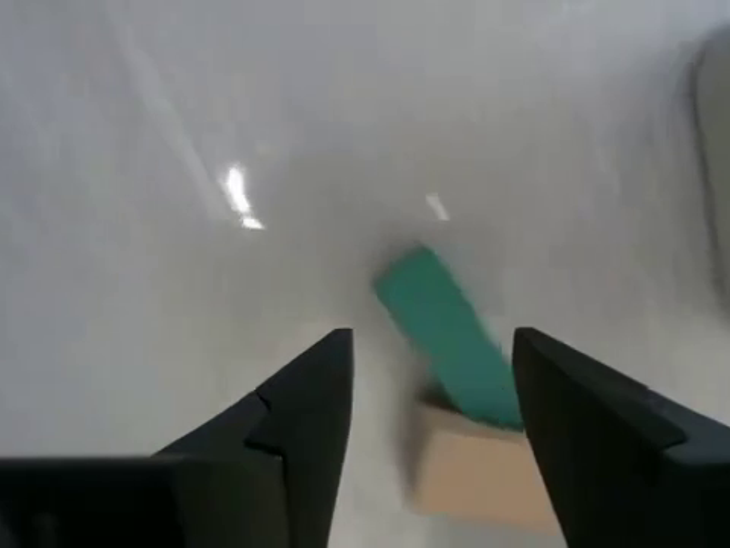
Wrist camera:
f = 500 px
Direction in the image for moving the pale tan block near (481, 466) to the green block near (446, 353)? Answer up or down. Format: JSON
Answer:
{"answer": "up"}
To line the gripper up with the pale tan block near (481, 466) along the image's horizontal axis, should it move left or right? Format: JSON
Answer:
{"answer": "right"}
